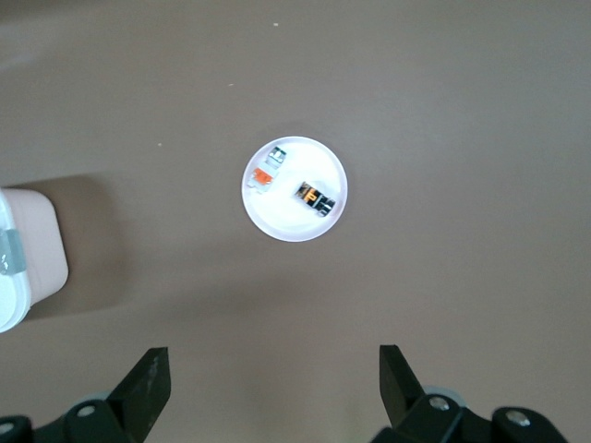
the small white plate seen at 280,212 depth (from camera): 25.6 in
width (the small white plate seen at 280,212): 7.3 in
